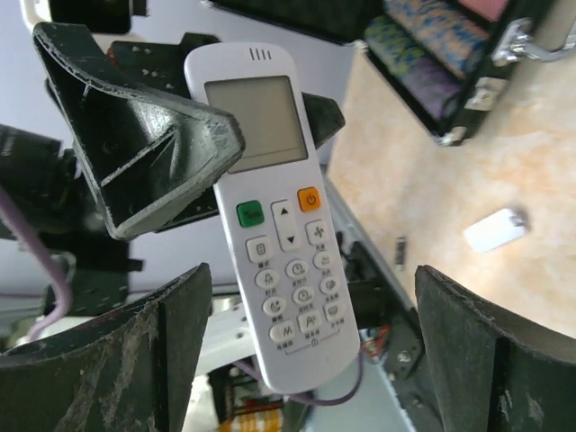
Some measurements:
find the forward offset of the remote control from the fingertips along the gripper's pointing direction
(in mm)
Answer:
23
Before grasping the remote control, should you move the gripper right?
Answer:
No.
